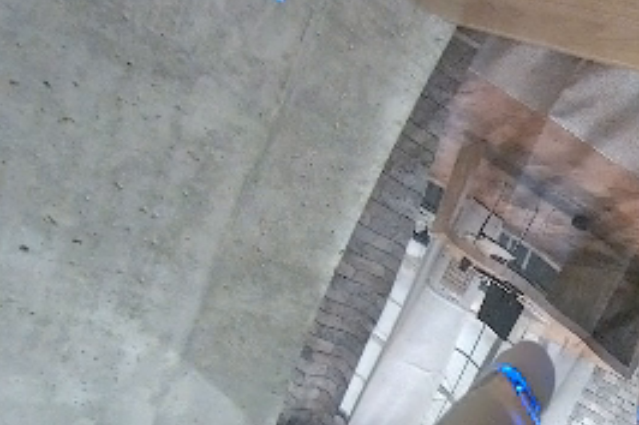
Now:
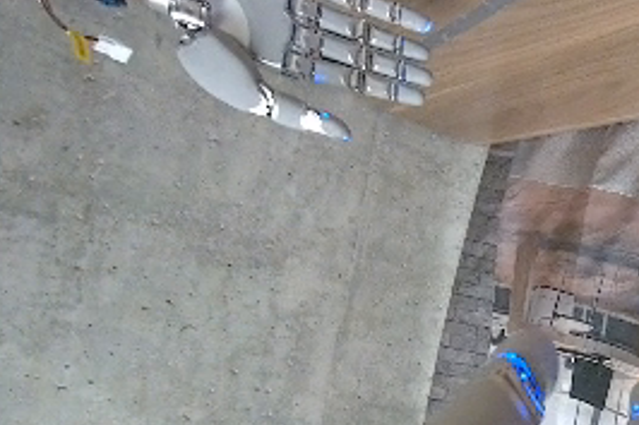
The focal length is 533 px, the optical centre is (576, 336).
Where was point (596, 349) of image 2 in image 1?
[513, 281]
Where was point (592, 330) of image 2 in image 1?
[513, 260]
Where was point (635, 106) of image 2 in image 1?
[609, 53]
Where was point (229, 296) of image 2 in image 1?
[123, 99]
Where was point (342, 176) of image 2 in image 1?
[282, 3]
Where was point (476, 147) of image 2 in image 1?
[442, 22]
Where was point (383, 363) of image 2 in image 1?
[292, 222]
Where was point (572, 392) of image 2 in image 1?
[481, 314]
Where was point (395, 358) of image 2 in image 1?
[307, 221]
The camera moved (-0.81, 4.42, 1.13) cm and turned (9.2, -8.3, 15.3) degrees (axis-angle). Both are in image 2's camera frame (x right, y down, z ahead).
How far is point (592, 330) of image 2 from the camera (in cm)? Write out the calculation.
In image 1: (513, 260)
Lens distortion: small, but non-square pixels can throw off triangulation
Depth by eye: about 77.8 cm
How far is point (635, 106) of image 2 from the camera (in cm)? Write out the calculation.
In image 1: (609, 53)
Lens distortion: small, but non-square pixels can throw off triangulation
Depth by eye: about 68.7 cm
